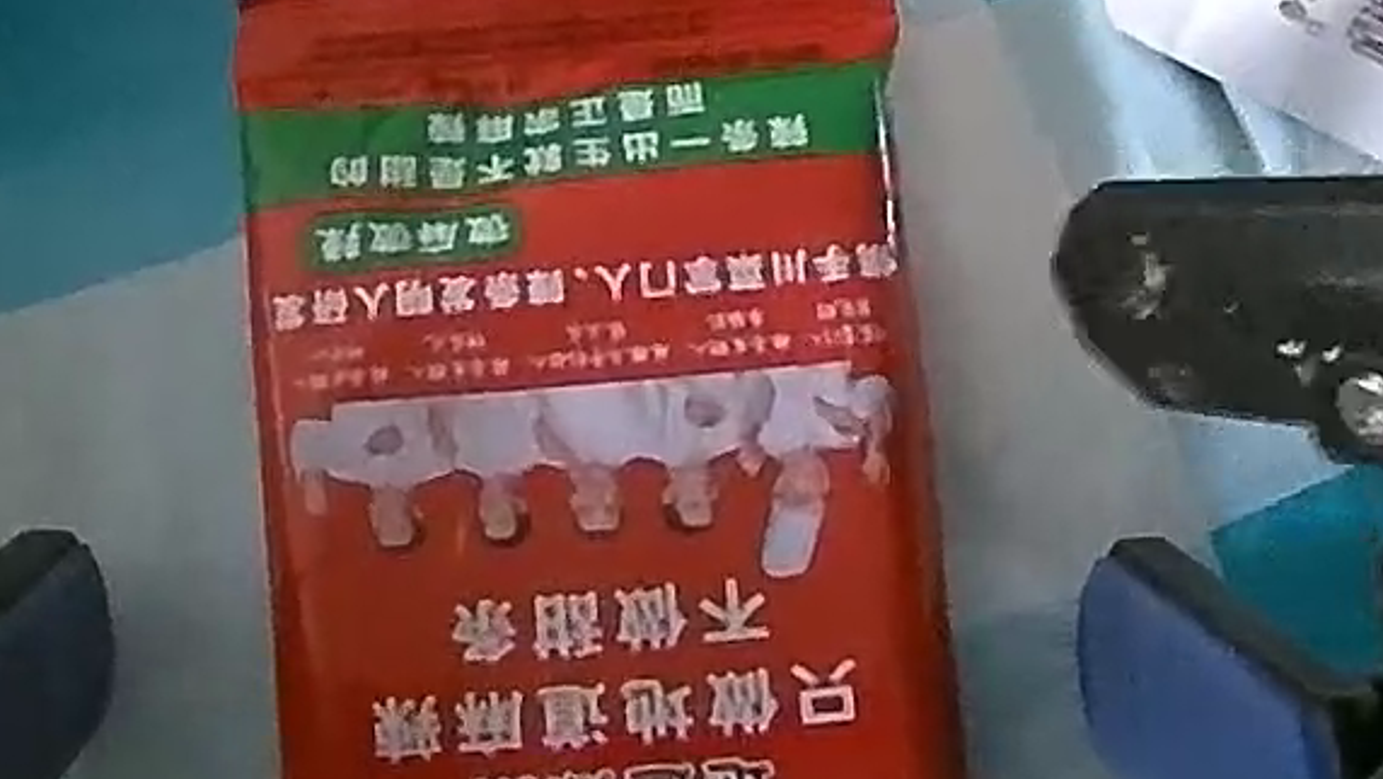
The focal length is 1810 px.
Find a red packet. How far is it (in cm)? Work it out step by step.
Location: (625, 772)
Edges: (272, 565), (931, 518)
Span in the image = √((931 − 272)² + (565 − 518)²) = 661 px
Physical span ≈ 5.5 cm
Distance from the camera = focal length × physical span ÷ span in the image = 1810 × 5.5 ÷ 661 = 15.1 cm
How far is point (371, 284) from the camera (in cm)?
15.5
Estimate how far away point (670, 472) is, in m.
0.149
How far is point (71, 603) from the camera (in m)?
0.132
